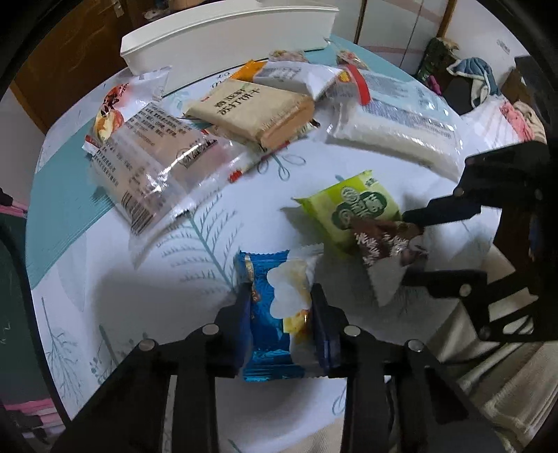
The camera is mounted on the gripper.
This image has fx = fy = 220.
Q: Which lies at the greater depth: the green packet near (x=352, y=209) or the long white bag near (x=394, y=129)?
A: The long white bag, I'd say.
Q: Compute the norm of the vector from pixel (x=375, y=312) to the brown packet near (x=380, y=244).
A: They're about 45 millimetres apart.
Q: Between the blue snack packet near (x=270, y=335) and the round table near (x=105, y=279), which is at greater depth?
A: The round table.
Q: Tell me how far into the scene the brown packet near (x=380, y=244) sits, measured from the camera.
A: Approximately 110 millimetres.
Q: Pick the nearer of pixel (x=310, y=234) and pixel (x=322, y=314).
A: Pixel (x=322, y=314), it seems.
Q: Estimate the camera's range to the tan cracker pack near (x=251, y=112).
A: About 136 millimetres.
